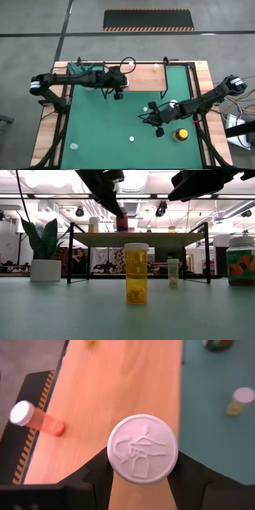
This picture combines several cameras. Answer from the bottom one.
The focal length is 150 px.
1. What's the straight distance from the pink bottle @ <37, 421> over to the white cap @ <142, 454>, in cm?
14.3cm
2. Determine the physical width of the white cap @ <142, 454>. Report lengths in cm.
3.8cm
3. How much distance separates the camera from the light-wood shelf @ <115, 382>, in cm?
21.1cm
4. The pink bottle @ <37, 421> — depth, in cm?
17.1cm
